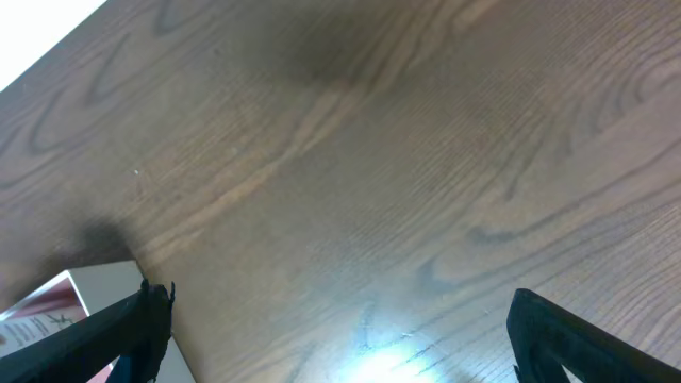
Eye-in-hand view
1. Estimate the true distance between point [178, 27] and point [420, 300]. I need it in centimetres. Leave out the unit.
45.1
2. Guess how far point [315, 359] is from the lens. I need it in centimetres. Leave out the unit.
37.8
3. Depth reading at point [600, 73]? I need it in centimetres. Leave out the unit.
35.7
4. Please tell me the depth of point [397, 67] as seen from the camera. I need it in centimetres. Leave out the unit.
39.4
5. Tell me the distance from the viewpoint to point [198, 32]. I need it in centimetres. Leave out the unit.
44.2
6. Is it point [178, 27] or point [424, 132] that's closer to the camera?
point [424, 132]
